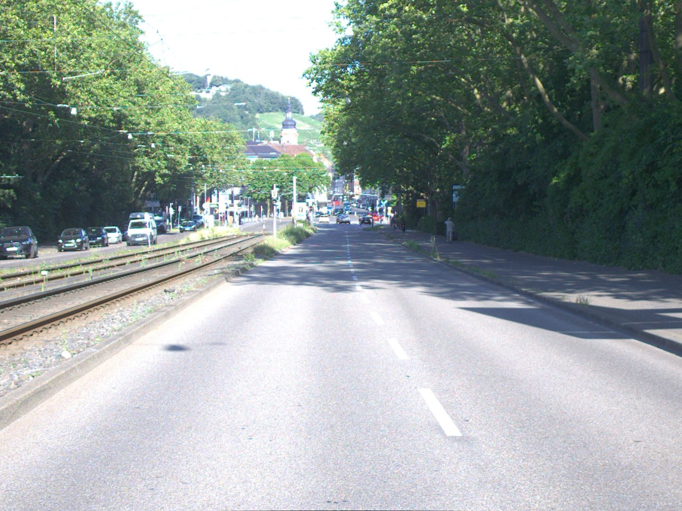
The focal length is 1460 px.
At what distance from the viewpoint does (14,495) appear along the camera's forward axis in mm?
8001

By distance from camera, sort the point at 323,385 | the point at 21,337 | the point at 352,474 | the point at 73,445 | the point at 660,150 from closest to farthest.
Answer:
the point at 352,474 → the point at 73,445 → the point at 323,385 → the point at 21,337 → the point at 660,150

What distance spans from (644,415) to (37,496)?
562cm

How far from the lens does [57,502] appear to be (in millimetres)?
7812

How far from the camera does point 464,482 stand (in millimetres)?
8650

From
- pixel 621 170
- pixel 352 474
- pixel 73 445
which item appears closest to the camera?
pixel 352 474

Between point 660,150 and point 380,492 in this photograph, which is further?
point 660,150

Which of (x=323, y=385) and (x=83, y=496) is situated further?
(x=323, y=385)

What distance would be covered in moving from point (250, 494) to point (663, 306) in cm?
1652

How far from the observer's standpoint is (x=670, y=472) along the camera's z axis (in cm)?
913

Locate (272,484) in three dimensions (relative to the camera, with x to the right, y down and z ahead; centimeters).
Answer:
(-40, 133, 848)

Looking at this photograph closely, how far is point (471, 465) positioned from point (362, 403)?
3164 mm

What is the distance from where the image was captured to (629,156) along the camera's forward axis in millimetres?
42337

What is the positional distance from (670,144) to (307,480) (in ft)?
92.5

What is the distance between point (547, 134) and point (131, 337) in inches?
1453

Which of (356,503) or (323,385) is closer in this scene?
(356,503)

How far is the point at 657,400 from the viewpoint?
42.1 feet

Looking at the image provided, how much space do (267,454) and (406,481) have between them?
126 centimetres

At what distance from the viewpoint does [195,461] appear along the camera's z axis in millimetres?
9365

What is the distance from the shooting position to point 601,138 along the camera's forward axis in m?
46.1

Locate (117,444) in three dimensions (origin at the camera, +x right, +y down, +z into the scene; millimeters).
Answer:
(-1530, 1288, 9992)

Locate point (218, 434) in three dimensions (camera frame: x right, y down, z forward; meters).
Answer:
(-0.88, 1.27, 10.45)

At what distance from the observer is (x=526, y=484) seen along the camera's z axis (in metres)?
8.63
